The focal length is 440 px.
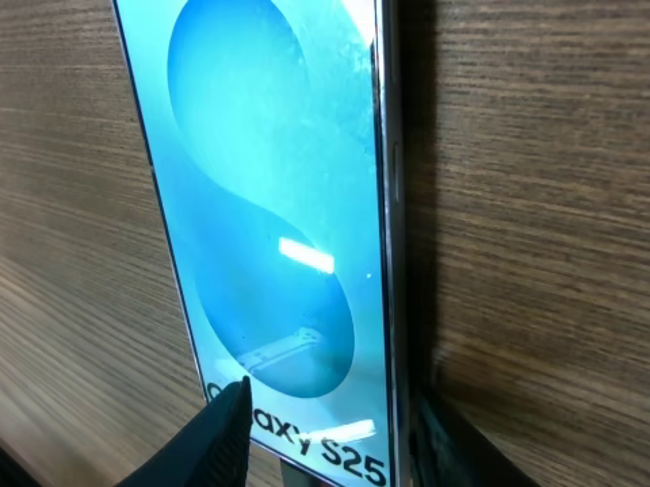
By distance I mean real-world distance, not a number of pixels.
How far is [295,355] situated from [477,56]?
0.075 m

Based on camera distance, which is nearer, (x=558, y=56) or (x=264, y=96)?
(x=558, y=56)

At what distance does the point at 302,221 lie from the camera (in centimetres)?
9.1

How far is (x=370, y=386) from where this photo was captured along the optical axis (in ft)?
0.316

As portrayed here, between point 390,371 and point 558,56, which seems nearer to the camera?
point 558,56

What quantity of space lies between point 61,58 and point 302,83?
0.321 ft

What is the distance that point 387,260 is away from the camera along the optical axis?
83 mm

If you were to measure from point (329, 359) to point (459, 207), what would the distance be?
0.045 metres

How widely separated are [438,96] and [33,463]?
1.363 feet

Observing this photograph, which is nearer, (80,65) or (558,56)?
(558,56)

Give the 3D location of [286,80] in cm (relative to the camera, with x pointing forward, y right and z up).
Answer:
(8.1, -0.7, 3.0)

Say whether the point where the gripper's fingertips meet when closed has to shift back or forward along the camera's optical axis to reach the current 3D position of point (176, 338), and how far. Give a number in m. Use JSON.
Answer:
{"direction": "forward", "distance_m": 0.058}

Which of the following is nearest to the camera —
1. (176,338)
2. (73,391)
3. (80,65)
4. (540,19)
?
(540,19)

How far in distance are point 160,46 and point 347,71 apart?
0.049m

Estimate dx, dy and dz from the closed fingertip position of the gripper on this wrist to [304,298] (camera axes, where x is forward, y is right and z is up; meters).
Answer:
(0.003, -0.006, 0.022)

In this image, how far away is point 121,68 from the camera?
0.120 meters

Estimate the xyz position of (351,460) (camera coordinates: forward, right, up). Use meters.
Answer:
(0.109, 0.007, -0.054)

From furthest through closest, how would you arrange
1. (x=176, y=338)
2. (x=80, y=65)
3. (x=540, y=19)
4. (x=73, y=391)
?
(x=73, y=391) → (x=176, y=338) → (x=80, y=65) → (x=540, y=19)

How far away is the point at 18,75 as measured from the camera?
5.96 inches

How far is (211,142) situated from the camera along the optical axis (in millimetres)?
98

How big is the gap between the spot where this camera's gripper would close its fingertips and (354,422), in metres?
0.013

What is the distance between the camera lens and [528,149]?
7.1cm

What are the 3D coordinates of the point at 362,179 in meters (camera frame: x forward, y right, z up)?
(0.079, 0.007, 0.012)

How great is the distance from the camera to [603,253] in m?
0.070

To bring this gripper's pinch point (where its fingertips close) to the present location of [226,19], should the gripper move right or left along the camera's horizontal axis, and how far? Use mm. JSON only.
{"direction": "left", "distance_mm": 20}

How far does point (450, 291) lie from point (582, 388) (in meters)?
0.029

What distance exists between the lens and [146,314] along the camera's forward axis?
159 millimetres
